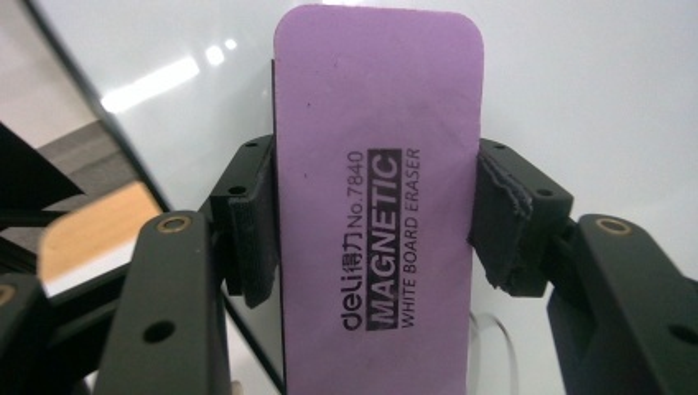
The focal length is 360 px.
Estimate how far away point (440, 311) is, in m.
0.103
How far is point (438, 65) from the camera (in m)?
0.092
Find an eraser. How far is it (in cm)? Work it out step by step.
Location: (379, 68)
Edges: (280, 199), (473, 199)
Size in pixels = 473 - 280 = 193 px
Physical size ≈ 5.3 cm
Depth = focal length × physical size / size in pixels = 360 × 5.3 / 193 = 9.9 cm
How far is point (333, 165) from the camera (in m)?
0.092
